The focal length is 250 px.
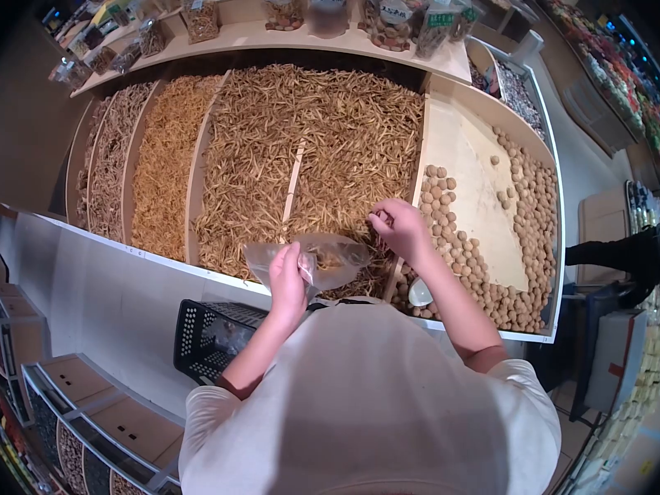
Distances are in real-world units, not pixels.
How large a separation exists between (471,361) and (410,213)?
0.307m

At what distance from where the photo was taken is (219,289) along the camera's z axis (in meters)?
1.486

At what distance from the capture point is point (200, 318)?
1.173m

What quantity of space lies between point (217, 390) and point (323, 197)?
18.51 inches

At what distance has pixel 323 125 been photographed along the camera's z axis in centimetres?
56.9

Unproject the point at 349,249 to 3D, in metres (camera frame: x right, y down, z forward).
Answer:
(0.043, 0.004, 0.563)

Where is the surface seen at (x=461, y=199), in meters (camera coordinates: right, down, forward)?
(0.395, -0.148, 0.682)

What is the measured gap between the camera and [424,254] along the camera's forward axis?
416mm

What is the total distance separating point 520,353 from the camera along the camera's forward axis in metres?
1.353

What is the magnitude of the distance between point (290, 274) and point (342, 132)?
1.227 ft

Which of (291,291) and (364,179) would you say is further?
(364,179)

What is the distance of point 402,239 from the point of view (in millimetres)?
427

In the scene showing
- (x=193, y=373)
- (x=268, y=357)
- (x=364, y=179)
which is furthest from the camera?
(x=193, y=373)

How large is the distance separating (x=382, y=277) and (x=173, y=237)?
663 mm

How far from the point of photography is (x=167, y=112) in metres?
0.597

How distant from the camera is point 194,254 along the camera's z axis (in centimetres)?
69.8

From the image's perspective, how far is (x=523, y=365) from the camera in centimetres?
27.2

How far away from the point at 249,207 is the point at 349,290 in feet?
1.141

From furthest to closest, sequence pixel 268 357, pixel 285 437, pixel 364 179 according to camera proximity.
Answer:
pixel 364 179 > pixel 268 357 > pixel 285 437

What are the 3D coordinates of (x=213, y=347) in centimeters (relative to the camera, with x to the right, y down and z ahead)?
(-66.9, 56.3, 125.0)

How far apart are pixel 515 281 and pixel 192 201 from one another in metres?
1.071

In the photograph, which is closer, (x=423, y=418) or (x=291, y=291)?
(x=423, y=418)

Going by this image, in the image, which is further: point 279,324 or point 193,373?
point 193,373
